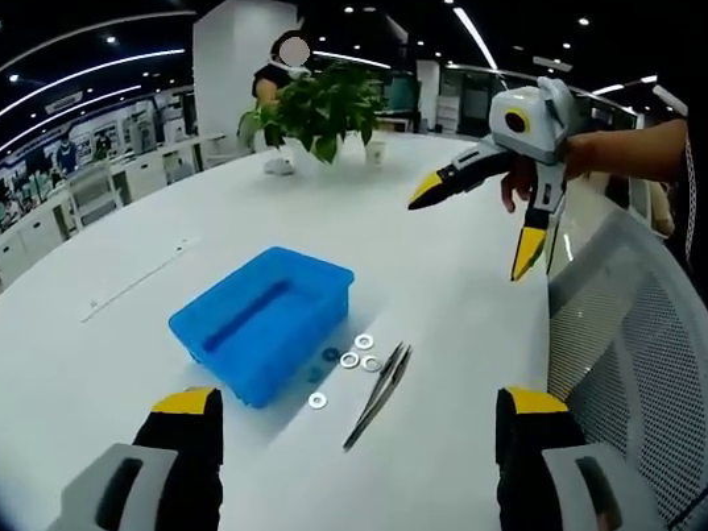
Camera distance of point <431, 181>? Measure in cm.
25.8
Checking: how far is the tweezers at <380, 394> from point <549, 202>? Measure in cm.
24.4
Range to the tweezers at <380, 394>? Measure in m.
0.225
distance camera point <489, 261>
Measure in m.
0.396
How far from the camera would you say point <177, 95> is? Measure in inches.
137.7
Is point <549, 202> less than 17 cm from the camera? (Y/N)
N
